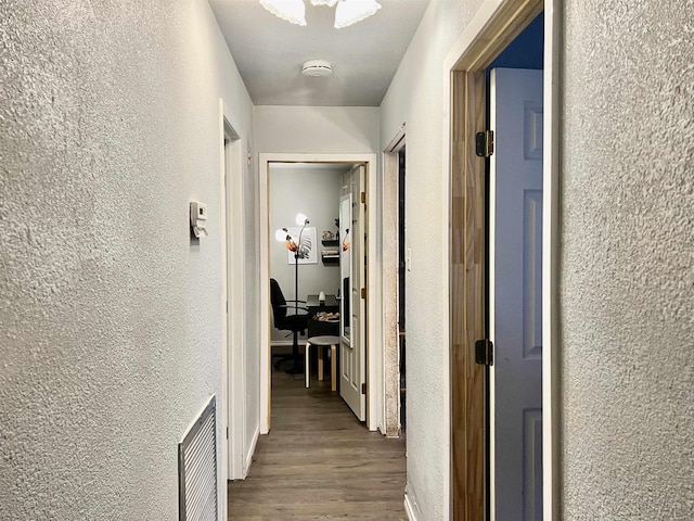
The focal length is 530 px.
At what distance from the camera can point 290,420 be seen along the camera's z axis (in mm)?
4246

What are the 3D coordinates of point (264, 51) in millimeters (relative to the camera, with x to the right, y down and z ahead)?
(-439, -1105, 2830)

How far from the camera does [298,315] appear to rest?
20.1ft

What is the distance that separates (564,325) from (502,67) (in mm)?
1343

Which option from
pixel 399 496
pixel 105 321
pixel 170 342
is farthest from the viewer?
pixel 399 496

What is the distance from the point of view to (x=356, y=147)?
13.1 feet

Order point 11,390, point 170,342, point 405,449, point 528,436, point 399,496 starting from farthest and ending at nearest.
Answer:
point 405,449 > point 399,496 > point 528,436 > point 170,342 > point 11,390

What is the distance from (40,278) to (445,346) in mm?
1495

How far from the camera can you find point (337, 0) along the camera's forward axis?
1.96m

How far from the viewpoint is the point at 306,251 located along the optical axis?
6.95m

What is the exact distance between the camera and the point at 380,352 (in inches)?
159

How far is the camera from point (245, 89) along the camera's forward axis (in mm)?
3424

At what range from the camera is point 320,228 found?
6973 mm

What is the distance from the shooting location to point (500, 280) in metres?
1.95

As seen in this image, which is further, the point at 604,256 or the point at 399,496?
the point at 399,496

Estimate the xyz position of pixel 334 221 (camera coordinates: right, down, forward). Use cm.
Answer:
(-16, -50, 696)

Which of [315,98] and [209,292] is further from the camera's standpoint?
[315,98]

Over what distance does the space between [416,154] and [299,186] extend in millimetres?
4450

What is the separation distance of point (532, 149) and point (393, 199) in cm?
198

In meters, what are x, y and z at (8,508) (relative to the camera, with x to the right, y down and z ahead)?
(-0.46, 0.34, 0.72)

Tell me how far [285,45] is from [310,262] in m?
4.39

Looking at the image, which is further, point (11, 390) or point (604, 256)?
point (604, 256)

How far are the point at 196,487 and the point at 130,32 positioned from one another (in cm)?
148
